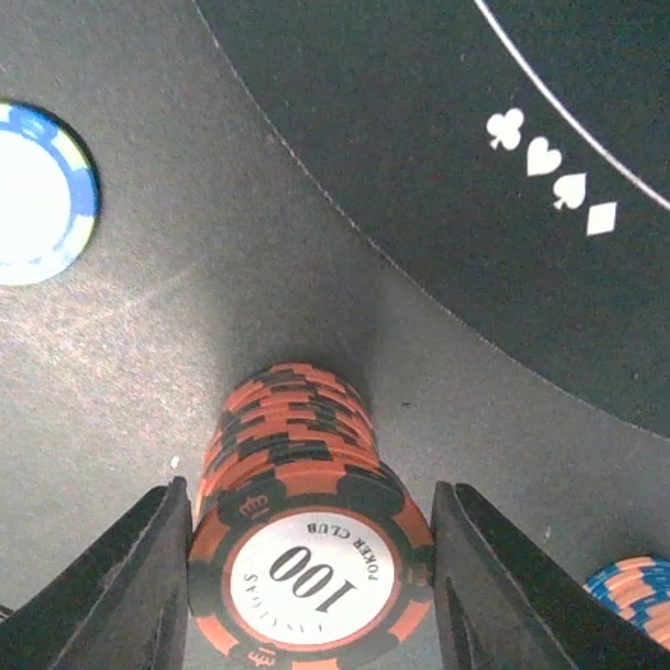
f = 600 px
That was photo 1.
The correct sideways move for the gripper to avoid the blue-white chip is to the right.
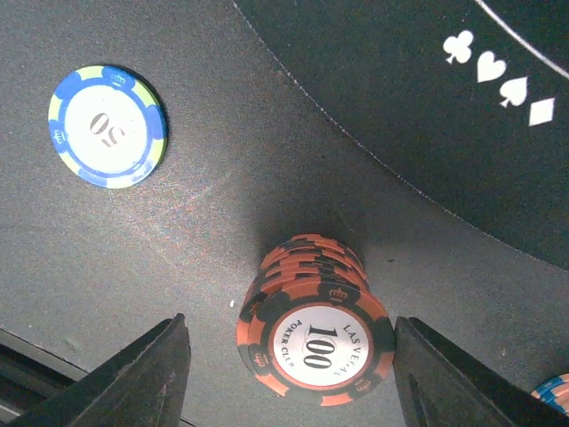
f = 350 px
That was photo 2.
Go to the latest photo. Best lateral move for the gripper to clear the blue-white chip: right.
